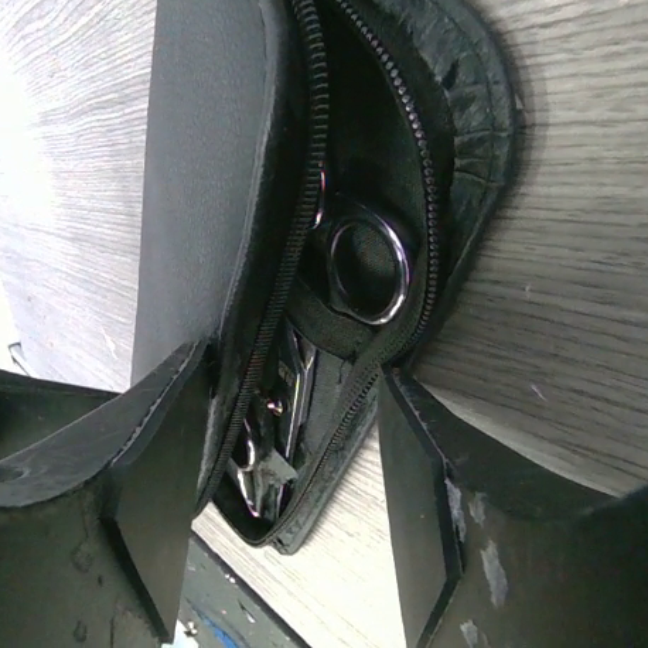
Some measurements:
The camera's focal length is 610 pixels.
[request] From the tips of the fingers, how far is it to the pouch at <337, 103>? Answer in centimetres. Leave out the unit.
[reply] 6.4
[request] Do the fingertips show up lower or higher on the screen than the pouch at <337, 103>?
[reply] lower
